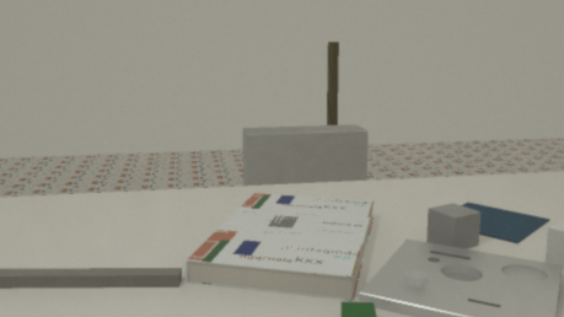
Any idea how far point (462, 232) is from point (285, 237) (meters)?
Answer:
0.193 m
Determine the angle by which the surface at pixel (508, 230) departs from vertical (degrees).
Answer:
90°
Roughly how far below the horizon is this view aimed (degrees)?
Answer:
13°
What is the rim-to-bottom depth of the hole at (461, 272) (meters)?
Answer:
0.009 m
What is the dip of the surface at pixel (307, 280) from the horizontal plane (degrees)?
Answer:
89°
